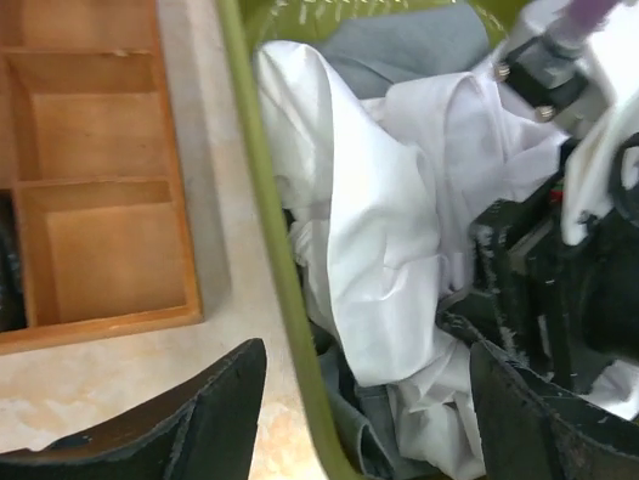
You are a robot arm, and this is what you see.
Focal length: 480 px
Looking at this photo, which direction (right or left) should the gripper shift to avoid the wooden tray seen at (74,140)?
Answer: right
Is 20 in of forward travel enough to carry the fingertips beyond the point where they line up with the wooden tray seen at (74,140)? (Y/N)
Answer: Y
